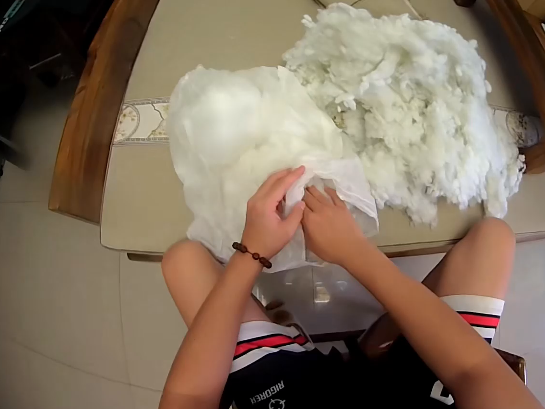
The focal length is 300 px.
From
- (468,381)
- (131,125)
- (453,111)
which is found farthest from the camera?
(131,125)

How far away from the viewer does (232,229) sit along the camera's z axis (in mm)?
540

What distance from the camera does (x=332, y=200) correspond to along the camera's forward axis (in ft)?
1.698

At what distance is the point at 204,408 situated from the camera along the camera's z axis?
30.7cm

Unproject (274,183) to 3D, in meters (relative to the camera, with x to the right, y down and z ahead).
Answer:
(0.002, -0.032, 0.446)

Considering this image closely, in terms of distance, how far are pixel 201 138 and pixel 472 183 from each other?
484mm

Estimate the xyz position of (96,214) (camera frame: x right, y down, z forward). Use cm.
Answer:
(-38.1, 2.3, 55.1)

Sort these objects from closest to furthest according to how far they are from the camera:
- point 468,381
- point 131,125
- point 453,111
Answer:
point 468,381, point 453,111, point 131,125

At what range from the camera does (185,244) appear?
0.485 metres

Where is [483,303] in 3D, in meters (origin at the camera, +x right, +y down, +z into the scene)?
(0.356, 0.179, 0.392)

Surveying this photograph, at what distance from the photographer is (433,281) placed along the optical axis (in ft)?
1.713

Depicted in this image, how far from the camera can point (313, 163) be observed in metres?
0.460

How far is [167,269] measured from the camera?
18.69 inches

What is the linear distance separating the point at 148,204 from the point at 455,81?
66.7 cm

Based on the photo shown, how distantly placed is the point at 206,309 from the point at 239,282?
63mm

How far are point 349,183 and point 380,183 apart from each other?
0.213 ft

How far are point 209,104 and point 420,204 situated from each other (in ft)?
1.375

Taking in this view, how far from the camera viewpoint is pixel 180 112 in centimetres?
50.6

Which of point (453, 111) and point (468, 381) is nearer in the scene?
point (468, 381)

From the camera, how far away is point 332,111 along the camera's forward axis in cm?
58.8

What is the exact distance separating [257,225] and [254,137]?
179 mm

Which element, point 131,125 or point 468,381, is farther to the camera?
point 131,125
